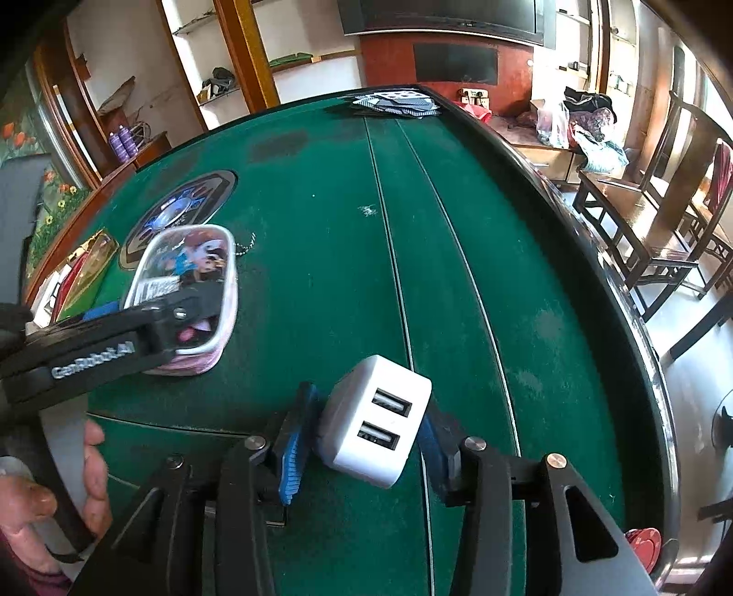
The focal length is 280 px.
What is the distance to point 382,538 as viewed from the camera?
9.7cm

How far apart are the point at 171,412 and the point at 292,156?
1.033ft

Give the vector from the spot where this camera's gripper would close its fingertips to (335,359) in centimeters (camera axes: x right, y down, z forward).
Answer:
(-1.6, -1.4, 2.0)

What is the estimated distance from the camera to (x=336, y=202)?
0.230 metres

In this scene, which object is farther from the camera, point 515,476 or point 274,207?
point 274,207

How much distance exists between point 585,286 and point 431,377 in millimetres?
126

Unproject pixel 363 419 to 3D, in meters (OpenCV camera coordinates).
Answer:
(0.001, 0.034, 0.088)

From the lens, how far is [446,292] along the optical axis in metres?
0.162

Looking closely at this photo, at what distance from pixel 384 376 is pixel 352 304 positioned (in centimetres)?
7.9

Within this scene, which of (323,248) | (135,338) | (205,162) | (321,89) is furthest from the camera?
(321,89)

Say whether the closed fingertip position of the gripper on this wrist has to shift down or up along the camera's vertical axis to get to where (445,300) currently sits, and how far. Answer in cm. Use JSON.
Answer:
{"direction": "up", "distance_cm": 4.6}

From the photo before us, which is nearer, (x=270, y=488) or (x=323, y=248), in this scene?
(x=270, y=488)

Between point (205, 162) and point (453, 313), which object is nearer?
point (453, 313)

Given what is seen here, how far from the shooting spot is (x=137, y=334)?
90mm

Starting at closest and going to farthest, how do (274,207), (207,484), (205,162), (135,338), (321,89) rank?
(207,484)
(135,338)
(274,207)
(205,162)
(321,89)

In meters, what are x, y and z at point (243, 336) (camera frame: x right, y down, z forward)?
(-0.074, 0.012, 0.166)

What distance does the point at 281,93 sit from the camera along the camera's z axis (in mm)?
1152

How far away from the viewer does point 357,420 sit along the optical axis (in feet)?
0.287

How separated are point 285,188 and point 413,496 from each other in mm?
283

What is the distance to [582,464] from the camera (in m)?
0.094

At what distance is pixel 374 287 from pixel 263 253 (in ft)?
0.318

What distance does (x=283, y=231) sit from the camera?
0.218 meters

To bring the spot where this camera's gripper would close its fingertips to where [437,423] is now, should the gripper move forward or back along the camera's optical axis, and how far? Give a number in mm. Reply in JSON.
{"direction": "back", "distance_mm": 39}

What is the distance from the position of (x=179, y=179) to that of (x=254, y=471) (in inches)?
19.82

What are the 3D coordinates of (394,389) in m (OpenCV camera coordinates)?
(0.011, 0.025, 0.094)

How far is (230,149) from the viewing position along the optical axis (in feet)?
1.288

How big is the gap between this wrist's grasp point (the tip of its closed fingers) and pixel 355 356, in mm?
25
